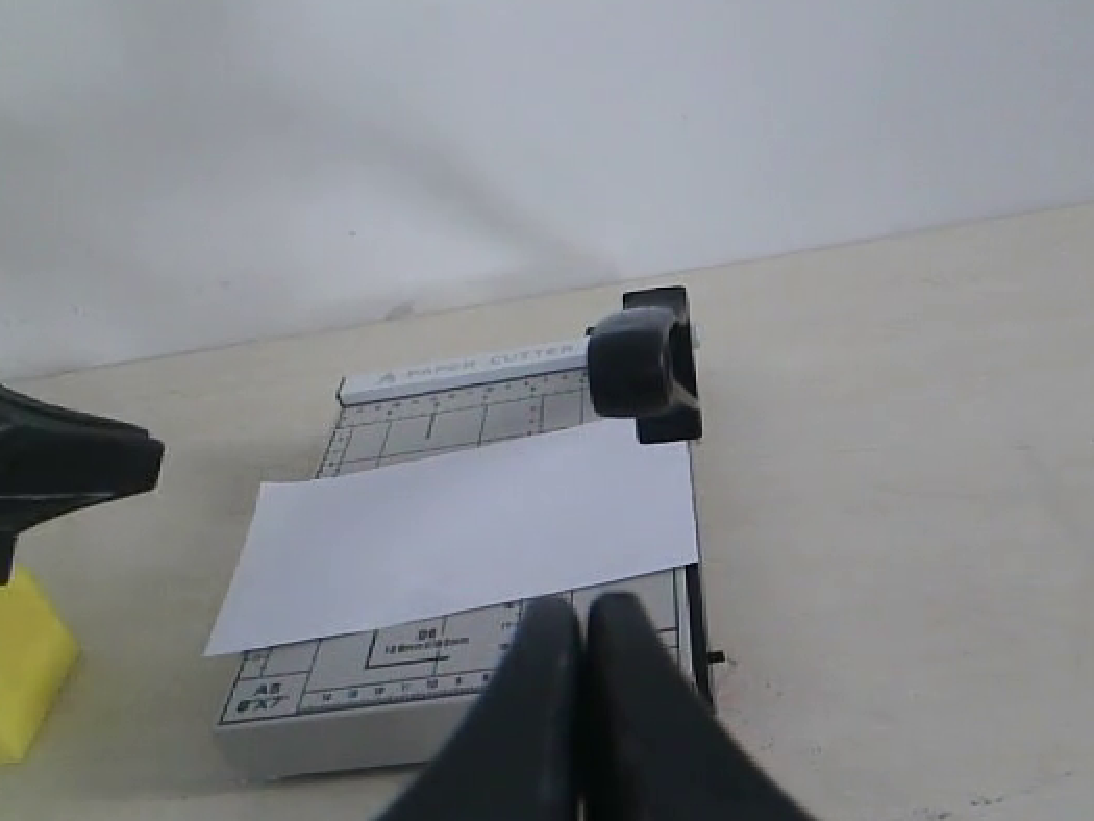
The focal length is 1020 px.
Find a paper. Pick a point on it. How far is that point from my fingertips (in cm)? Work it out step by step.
Where the fingertips would meet: at (581, 665), depth ~ 12.0 cm
Paper: at (582, 505), depth ~ 44.3 cm
Forward = object depth - fingertip depth = 44.3 - 12.0 = 32.3 cm
Right of the fingertips ~ -0.1 cm
Down from the fingertips ~ 1.7 cm
Straight-line distance = sqrt(forward**2 + right**2 + down**2) = sqrt(32.3**2 + (-0.1)**2 + 1.7**2) = 32.3 cm
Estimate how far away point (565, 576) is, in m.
0.408
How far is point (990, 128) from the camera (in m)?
0.616
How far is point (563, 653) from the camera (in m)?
0.100
